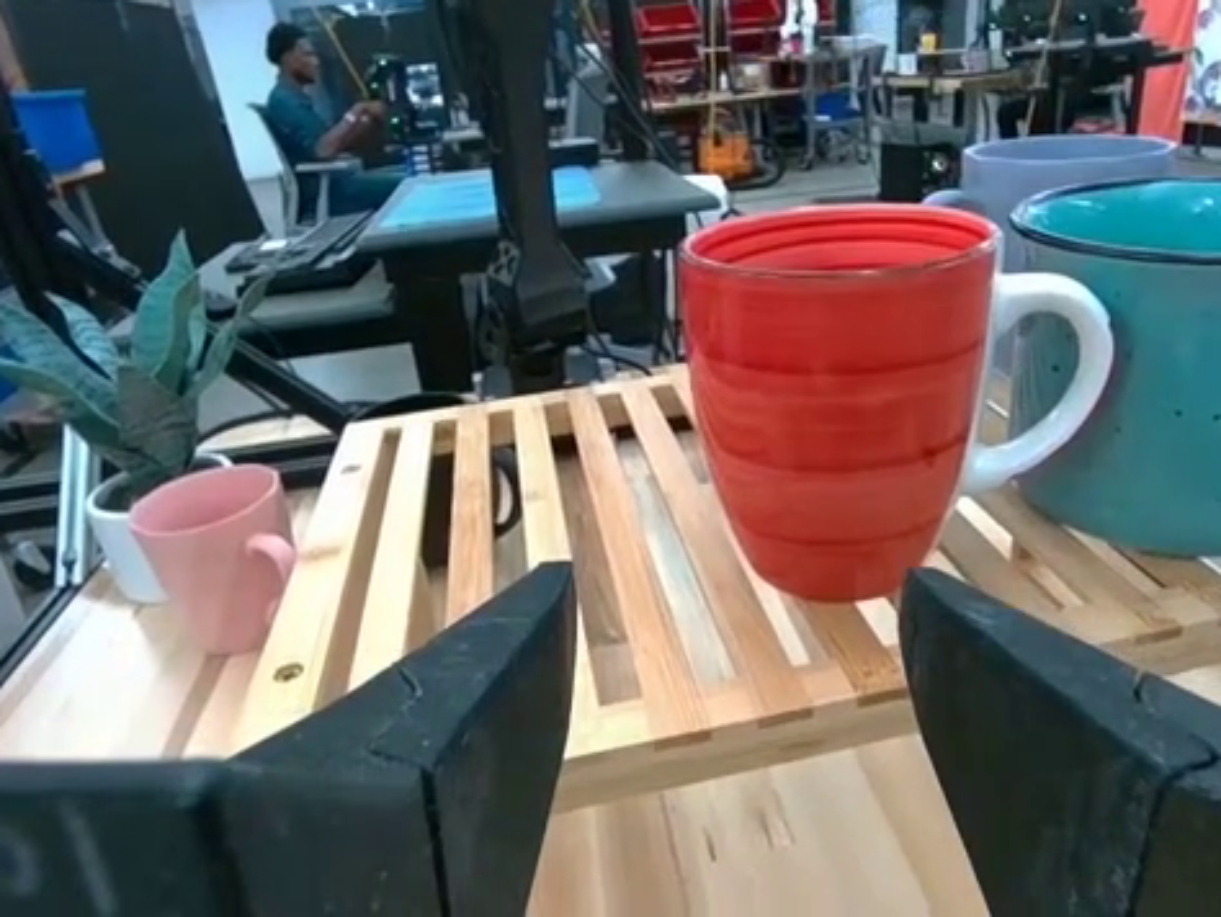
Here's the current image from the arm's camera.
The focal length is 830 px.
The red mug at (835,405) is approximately 12.0cm in width.
